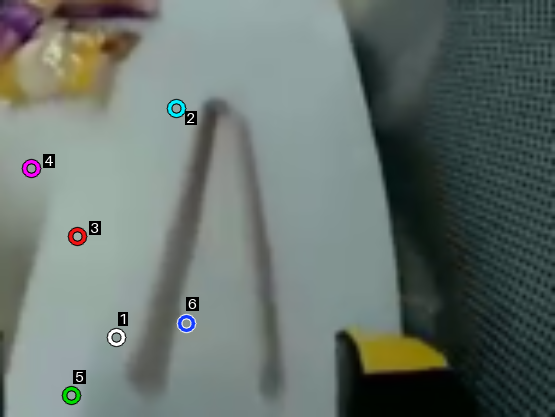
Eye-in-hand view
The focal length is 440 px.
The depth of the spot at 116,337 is 16 cm.
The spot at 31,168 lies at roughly 20 cm from the camera.
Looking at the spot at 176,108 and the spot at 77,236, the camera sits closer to the spot at 77,236.
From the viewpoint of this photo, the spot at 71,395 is 14 cm away.
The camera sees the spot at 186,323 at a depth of 16 cm.
